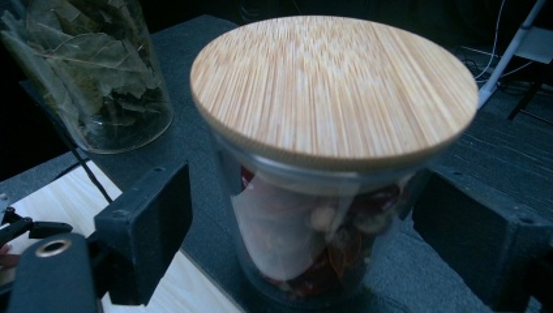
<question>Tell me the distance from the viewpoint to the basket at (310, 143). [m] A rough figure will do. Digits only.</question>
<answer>not visible</answer>
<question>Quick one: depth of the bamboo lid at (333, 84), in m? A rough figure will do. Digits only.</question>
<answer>0.06</answer>
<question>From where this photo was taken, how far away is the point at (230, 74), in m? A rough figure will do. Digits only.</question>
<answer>0.07</answer>
